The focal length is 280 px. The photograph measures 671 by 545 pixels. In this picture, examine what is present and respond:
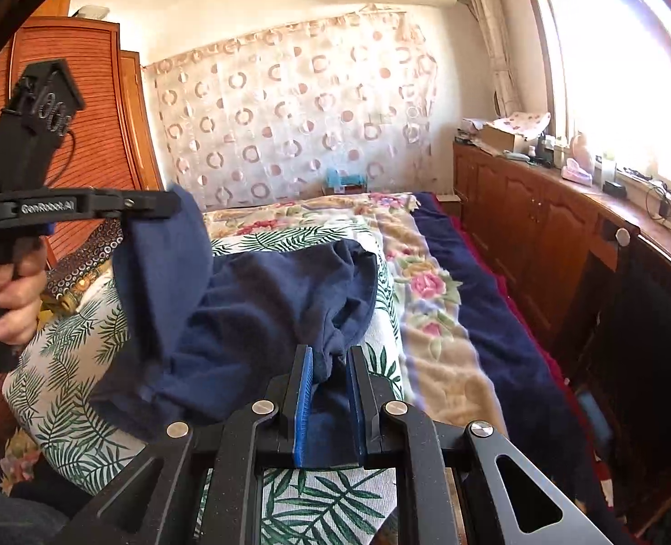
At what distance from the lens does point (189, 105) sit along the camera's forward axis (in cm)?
173.8

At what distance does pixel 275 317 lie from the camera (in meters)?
0.262

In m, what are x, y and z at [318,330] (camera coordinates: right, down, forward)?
(-0.013, 0.045, 0.218)

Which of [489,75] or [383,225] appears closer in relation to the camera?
[383,225]

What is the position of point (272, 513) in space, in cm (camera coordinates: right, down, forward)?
(-4.1, 15.7, 13.1)

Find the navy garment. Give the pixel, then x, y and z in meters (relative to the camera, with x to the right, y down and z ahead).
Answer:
(258, 305), at (-0.080, 0.035, 0.287)

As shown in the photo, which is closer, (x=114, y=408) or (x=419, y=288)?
(x=114, y=408)

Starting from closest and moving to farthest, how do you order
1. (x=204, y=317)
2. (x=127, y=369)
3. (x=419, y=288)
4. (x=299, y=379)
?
(x=299, y=379) → (x=127, y=369) → (x=204, y=317) → (x=419, y=288)

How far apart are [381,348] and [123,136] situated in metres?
1.566

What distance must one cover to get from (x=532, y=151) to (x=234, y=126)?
6.657ft

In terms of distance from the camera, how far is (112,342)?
29.3 cm

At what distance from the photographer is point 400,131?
6.049ft

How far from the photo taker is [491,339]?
554 millimetres

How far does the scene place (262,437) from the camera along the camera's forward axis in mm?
66

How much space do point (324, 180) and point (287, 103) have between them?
0.666 m

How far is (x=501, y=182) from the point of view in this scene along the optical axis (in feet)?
4.338

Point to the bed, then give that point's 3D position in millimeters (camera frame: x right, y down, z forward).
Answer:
[440, 337], at (236, 144, 592)

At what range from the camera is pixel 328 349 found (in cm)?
20.6

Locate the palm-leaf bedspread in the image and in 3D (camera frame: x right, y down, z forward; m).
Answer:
(322, 510), at (-0.008, 0.151, 0.133)

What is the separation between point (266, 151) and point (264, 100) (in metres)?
0.409
